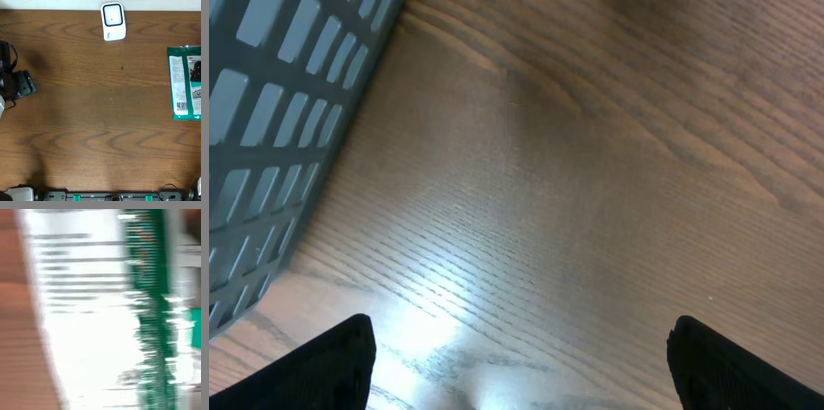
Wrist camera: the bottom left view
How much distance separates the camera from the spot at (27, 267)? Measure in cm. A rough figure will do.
19 cm.
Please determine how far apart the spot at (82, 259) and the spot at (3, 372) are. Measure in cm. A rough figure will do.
Roughly 11 cm.
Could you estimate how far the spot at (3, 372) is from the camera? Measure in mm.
I'd estimate 217 mm.
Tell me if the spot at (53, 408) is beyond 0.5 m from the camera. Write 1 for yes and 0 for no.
0
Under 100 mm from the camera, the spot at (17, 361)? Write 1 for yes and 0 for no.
0
